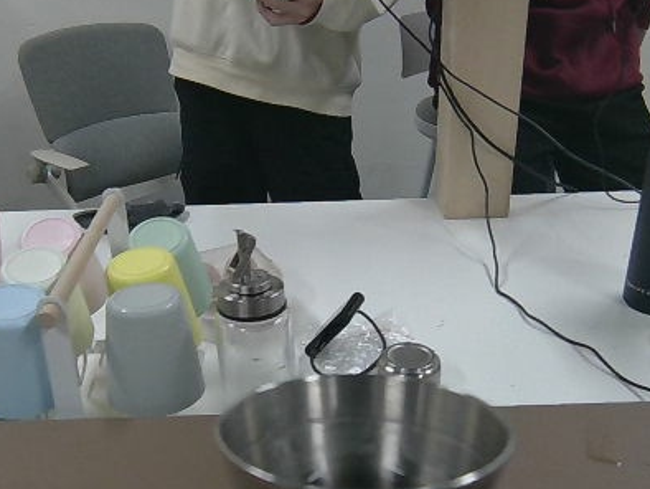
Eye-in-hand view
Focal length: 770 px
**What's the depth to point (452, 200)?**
The range from the camera to point (452, 200) is 110.6 centimetres.

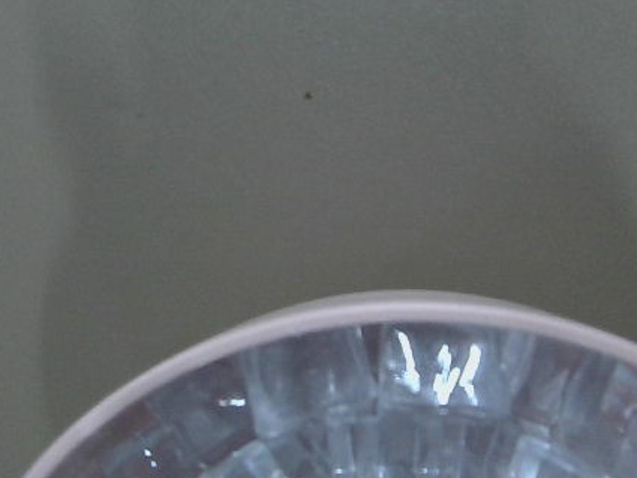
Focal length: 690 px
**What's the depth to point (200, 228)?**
The range from the camera to point (200, 228) is 23.1 centimetres.

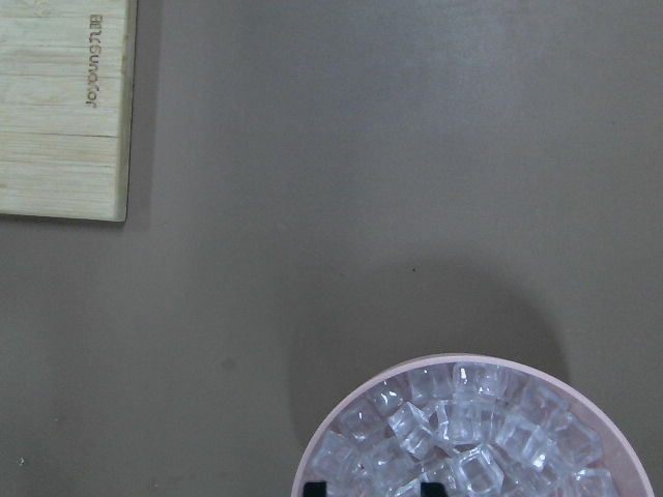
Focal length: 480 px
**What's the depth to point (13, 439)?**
The range from the camera to point (13, 439) is 40.4 centimetres.

